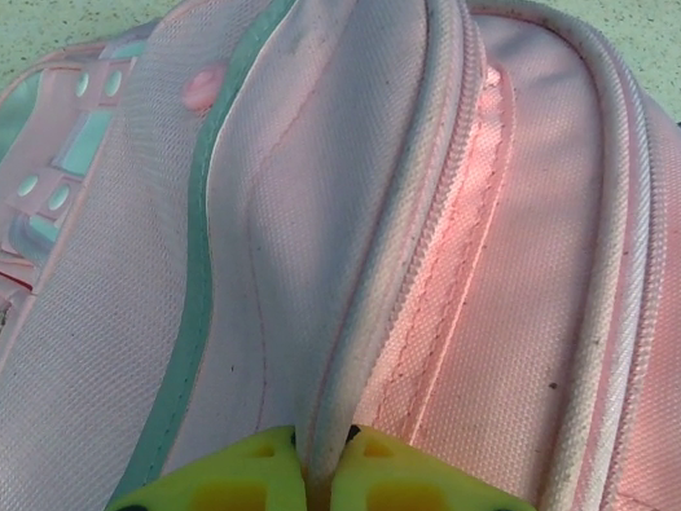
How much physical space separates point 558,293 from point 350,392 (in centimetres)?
5.0

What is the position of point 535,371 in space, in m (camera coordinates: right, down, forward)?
(0.038, 0.023, 0.099)

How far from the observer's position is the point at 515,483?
0.092 m

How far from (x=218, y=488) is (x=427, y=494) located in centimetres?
2.9

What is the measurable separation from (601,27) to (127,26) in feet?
1.316

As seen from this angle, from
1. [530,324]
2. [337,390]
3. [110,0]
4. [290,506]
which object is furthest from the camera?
[110,0]

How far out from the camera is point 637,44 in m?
0.449

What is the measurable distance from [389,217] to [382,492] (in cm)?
4.5

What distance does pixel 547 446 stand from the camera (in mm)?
94

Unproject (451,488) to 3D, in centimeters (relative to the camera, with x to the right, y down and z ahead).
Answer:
(1.5, 3.1, 6.7)

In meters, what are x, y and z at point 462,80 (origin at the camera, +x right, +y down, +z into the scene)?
(0.024, -0.035, 0.102)

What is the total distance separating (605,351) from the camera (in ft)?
0.320

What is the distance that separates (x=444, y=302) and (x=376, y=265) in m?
0.022

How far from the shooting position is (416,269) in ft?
0.298

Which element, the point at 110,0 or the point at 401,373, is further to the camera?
the point at 110,0

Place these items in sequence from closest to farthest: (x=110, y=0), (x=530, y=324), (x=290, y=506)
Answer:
(x=290, y=506)
(x=530, y=324)
(x=110, y=0)

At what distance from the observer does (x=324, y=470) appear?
7.6cm

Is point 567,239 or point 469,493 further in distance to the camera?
point 567,239

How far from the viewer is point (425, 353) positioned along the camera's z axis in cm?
10.0

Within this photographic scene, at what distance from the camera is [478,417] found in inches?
3.82

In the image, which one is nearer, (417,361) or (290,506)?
(290,506)

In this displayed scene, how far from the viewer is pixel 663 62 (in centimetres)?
44.6
